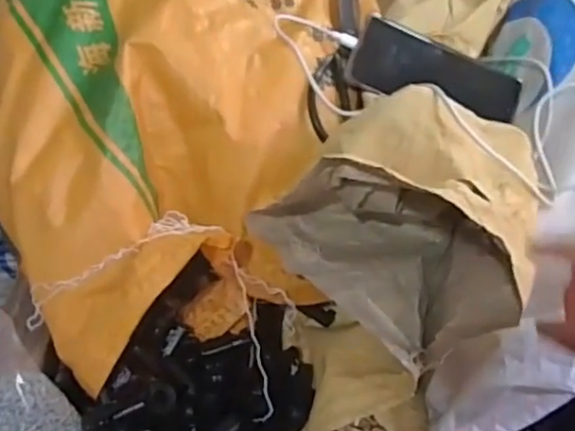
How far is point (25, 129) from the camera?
57.1 cm

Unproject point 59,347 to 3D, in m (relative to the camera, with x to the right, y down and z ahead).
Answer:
(-0.215, 0.125, 0.558)

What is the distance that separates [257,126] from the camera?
1.893 ft

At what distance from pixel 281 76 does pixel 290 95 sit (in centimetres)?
2.0

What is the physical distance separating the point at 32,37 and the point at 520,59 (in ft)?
1.55

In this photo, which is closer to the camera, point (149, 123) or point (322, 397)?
point (322, 397)

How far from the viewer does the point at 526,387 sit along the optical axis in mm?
447

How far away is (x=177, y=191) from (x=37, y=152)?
5.21 inches

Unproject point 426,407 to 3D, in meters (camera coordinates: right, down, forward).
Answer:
(0.121, 0.170, 0.524)

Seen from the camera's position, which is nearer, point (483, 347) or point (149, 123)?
point (483, 347)

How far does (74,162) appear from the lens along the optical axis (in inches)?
21.52

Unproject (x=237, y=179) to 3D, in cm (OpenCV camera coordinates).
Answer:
(-4.7, -3.1, 57.8)

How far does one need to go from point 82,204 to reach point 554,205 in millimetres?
406

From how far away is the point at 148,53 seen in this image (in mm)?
554

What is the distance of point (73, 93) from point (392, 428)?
421mm

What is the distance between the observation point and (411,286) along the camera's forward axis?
21.19 inches

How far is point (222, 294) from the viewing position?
635 mm

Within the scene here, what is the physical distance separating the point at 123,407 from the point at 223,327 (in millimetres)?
136

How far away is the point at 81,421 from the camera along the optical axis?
1.662 feet

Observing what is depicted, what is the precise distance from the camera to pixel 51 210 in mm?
541
